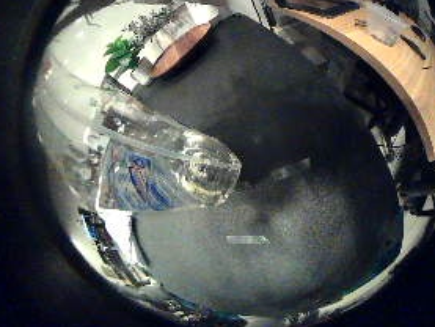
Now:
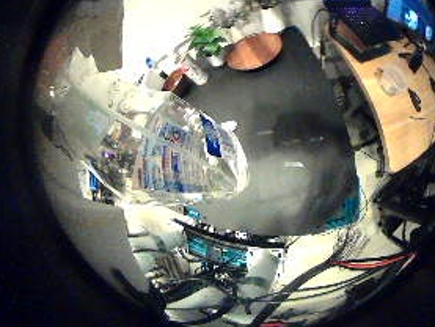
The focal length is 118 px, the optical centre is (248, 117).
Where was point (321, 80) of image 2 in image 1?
[274, 47]
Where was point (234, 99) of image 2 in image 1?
hidden
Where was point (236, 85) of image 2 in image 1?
[157, 100]
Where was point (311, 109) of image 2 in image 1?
[265, 97]
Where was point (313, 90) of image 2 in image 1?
[262, 64]
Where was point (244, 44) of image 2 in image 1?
[171, 48]
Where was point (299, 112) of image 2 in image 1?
[239, 112]
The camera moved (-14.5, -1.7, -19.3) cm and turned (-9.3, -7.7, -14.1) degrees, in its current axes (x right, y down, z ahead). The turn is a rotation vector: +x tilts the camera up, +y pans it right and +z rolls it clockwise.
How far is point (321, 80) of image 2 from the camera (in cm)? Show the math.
Match in image 1: (274, 47)
Lens distortion: too large to triangulate
Depth by eye ~ 36.2 cm
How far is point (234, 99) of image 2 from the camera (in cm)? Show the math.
Match in image 1: hidden, so can't triangulate
Depth by eye ~ 46.1 cm
